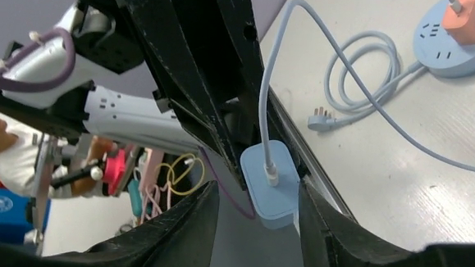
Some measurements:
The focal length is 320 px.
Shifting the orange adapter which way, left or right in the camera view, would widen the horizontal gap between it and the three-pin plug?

Right

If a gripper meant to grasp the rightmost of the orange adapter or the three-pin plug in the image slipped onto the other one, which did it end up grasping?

The three-pin plug

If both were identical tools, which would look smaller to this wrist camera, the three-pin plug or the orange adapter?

The three-pin plug

